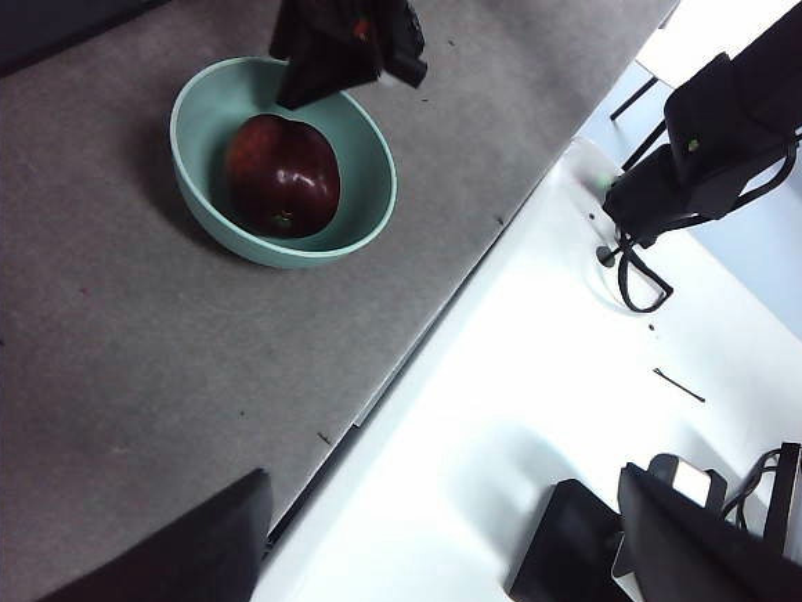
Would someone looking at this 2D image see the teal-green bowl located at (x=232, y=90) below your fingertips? no
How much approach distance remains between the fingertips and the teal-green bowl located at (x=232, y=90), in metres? approx. 0.280 m
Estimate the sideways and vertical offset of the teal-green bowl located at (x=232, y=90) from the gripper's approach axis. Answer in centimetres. 12.3 cm left, 7.4 cm up
